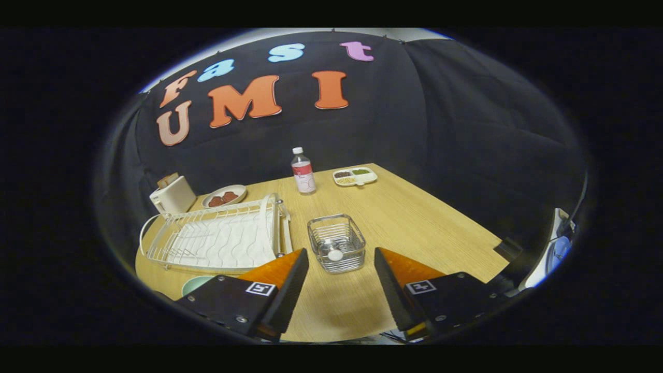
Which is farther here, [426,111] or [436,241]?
[426,111]

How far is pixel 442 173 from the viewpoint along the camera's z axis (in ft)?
2.55

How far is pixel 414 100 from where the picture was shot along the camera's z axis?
2.196 feet

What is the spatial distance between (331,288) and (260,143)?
682mm

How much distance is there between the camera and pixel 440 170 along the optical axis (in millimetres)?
782

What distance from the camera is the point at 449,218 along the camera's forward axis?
373 mm

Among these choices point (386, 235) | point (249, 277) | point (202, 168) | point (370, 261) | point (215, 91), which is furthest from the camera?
point (202, 168)

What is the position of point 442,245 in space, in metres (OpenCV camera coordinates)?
(0.234, 0.132, 0.301)

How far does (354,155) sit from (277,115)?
16.54 inches

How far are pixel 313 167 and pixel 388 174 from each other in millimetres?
347

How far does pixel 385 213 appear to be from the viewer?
0.44m

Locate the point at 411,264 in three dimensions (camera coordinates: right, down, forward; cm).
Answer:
(5.4, 5.8, 10.1)

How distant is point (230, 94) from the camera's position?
49.8cm

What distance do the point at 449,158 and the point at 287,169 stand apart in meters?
0.80

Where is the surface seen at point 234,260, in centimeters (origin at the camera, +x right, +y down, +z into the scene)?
(-22.5, 17.3, 30.3)

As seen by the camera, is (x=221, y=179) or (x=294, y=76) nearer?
(x=294, y=76)

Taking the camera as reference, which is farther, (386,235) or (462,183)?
(462,183)

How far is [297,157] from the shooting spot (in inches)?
19.88

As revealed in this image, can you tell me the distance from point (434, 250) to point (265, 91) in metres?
0.84

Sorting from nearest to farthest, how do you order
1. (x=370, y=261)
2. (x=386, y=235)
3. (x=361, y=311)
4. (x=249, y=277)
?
(x=249, y=277) → (x=361, y=311) → (x=370, y=261) → (x=386, y=235)

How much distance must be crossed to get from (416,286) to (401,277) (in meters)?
0.02

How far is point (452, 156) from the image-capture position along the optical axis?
26.53 inches

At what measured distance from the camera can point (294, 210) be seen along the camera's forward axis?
0.49 meters
